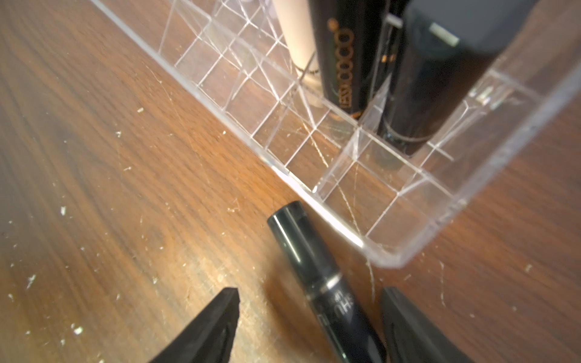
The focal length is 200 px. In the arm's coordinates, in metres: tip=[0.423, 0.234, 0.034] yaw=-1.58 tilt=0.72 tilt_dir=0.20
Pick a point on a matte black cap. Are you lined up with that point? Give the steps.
Matte black cap: pixel (309, 256)
Spot straight below the gripper: (300, 296)
Gap right in the image ≈ 0.005 m
Gap up in the image ≈ 0.017 m
Image right, in the arm's axes = (cos(yaw), sin(yaw)) = (cos(-1.58), sin(-1.58)) = (-0.009, -1.000)
Image up, in the arm's axes = (-sin(yaw), cos(yaw)) = (1.000, -0.009)
Move = gap right · image right + gap up · image up = 0.005 · (-0.009, -1.000) + 0.017 · (1.000, -0.009) = (0.017, -0.005) m
Goal = tip + move = (0.423, 0.234) + (0.017, -0.005) = (0.440, 0.229) m
Length of the move = √(0.017² + (-0.005)²) = 0.018 m
Lined up (within 0.02 m)? 0.018 < 0.02, so yes
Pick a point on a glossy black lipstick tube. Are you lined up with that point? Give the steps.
Glossy black lipstick tube: pixel (354, 339)
Spot straight below the gripper: (300, 296)
Gap right in the image ≈ 0.023 m
Gap up in the image ≈ -0.013 m
Image right, in the arm's axes = (cos(yaw), sin(yaw)) = (cos(-1.58), sin(-1.58)) = (-0.009, -1.000)
Image up, in the arm's axes = (-sin(yaw), cos(yaw)) = (1.000, -0.009)
Move = gap right · image right + gap up · image up = 0.023 · (-0.009, -1.000) + (-0.013) · (1.000, -0.009) = (-0.013, -0.023) m
Goal = tip + move = (0.423, 0.234) + (-0.013, -0.023) = (0.410, 0.211) m
Length of the move = √((-0.013)² + (-0.023)²) = 0.026 m
Lined up (within 0.02 m)? 0.026 ≥ 0.02, so no
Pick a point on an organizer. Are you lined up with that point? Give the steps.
Organizer: pixel (386, 197)
Spot straight below the gripper: (300, 296)
Gap right in the image ≈ 0.044 m
Gap up in the image ≈ 0.045 m
Image right, in the arm's axes = (cos(yaw), sin(yaw)) = (cos(-1.58), sin(-1.58)) = (-0.009, -1.000)
Image up, in the arm's axes = (-sin(yaw), cos(yaw)) = (1.000, -0.009)
Move = gap right · image right + gap up · image up = 0.044 · (-0.009, -1.000) + 0.045 · (1.000, -0.009) = (0.045, -0.044) m
Goal = tip + move = (0.423, 0.234) + (0.045, -0.044) = (0.468, 0.190) m
Length of the move = √(0.045² + (-0.044)²) = 0.063 m
Lined up (within 0.02 m)? 0.063 ≥ 0.02, so no
